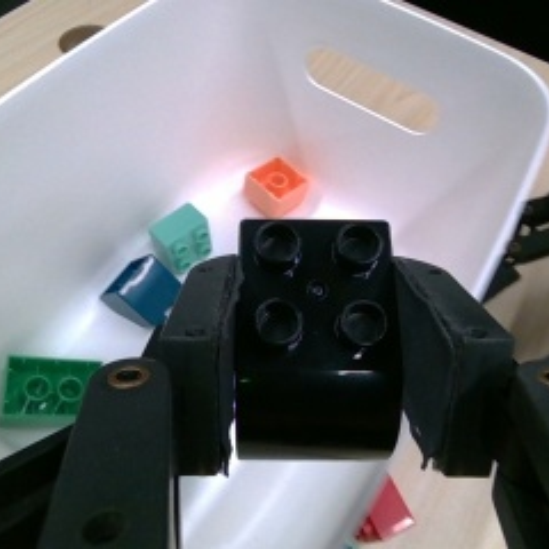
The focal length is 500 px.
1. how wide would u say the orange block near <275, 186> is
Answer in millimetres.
36 mm
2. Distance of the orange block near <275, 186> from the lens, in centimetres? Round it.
33 cm
